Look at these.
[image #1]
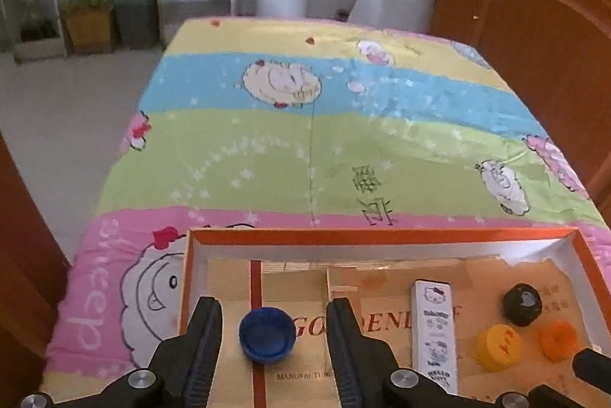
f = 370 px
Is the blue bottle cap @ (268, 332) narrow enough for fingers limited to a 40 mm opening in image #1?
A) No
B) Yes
B
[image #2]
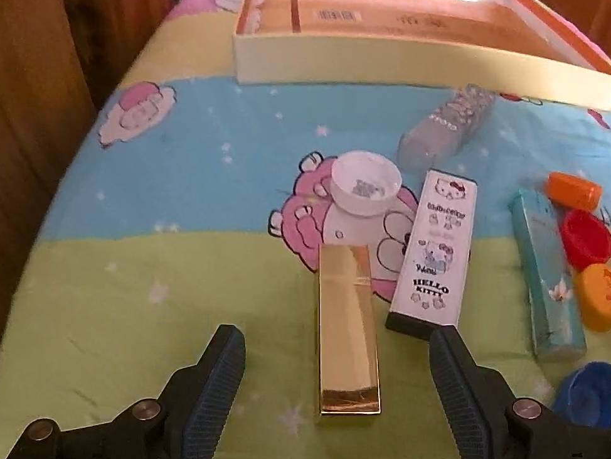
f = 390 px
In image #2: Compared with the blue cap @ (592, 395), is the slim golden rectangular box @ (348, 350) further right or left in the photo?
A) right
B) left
B
